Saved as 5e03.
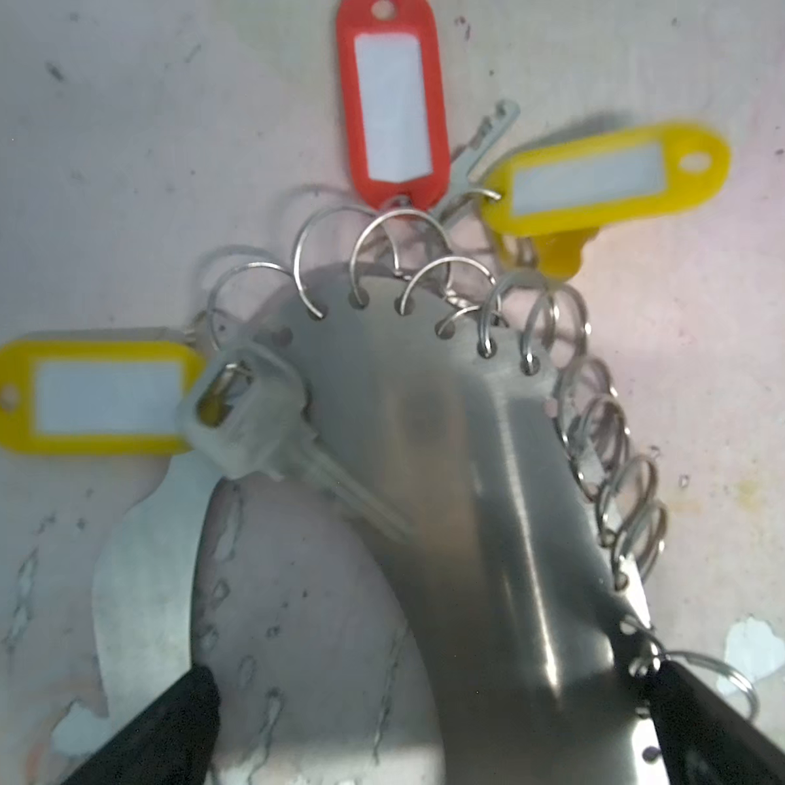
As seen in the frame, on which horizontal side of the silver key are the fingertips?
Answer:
right
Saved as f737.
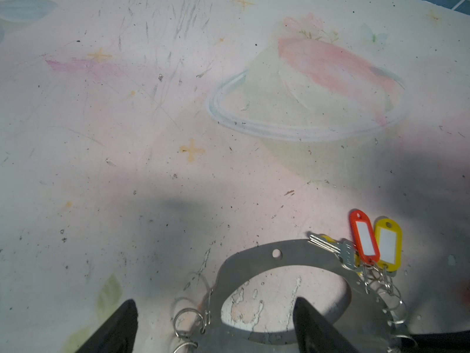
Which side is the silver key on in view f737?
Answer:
right
